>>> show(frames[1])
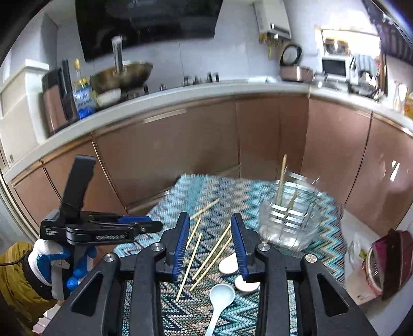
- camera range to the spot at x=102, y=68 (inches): 26.7
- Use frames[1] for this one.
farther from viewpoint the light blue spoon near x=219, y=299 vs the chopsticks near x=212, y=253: chopsticks
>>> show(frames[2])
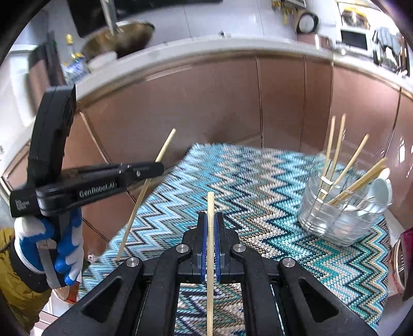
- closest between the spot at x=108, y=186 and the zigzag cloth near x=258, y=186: spot at x=108, y=186
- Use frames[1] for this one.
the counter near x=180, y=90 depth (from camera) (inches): 19.2
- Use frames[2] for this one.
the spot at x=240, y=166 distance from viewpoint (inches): 16.2
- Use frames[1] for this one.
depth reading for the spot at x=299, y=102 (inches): 30.8
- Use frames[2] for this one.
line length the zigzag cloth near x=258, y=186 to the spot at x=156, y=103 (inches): 13.8
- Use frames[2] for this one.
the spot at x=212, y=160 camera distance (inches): 17.7
